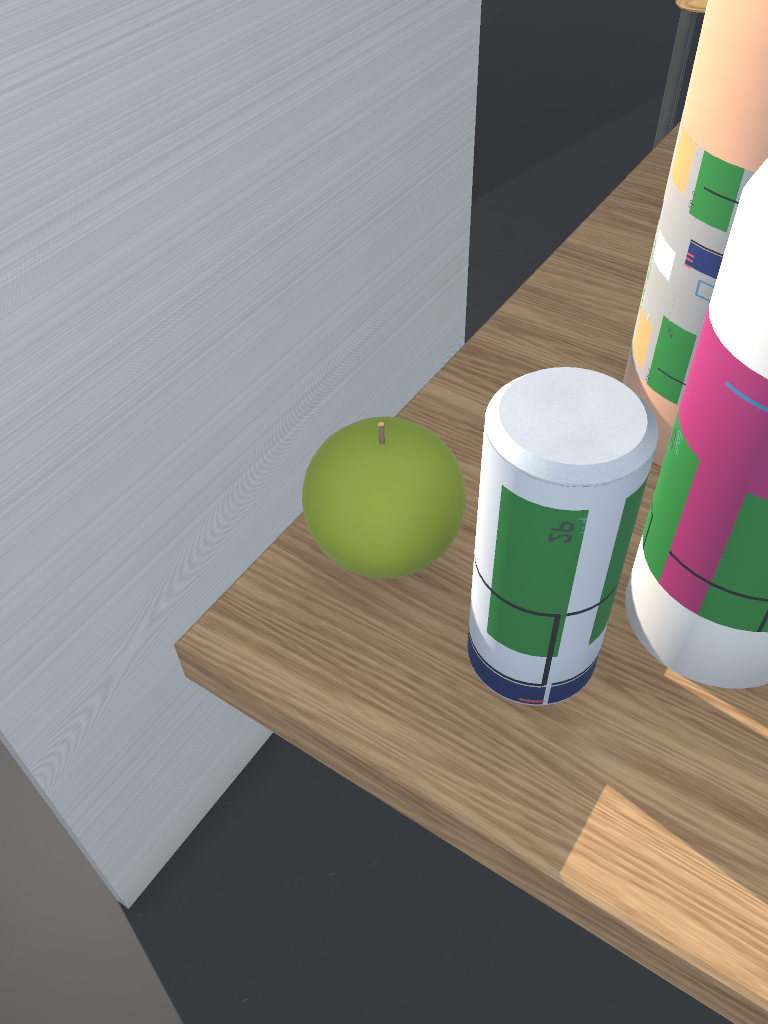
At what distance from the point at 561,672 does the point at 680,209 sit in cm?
19.5

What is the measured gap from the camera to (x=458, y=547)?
41.0 centimetres

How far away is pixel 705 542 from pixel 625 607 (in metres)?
0.082

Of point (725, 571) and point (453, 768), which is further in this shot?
point (453, 768)

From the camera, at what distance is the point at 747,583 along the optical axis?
30.9 cm

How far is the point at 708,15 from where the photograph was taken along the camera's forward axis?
1.056ft

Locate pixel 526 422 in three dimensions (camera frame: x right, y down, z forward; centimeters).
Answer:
(4.3, -2.7, 26.9)

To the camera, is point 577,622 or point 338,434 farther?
point 338,434

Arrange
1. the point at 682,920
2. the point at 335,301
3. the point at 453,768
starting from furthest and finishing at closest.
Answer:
1. the point at 335,301
2. the point at 453,768
3. the point at 682,920

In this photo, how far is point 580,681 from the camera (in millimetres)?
346

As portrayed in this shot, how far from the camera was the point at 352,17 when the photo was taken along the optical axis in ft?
2.476

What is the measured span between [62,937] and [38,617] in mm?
541

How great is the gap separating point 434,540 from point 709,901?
0.164m

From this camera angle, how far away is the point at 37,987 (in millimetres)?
1016

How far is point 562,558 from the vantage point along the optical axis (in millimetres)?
281

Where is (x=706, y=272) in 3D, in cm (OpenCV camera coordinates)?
(13.3, -9.8, 36.3)

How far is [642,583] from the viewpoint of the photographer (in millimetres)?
358
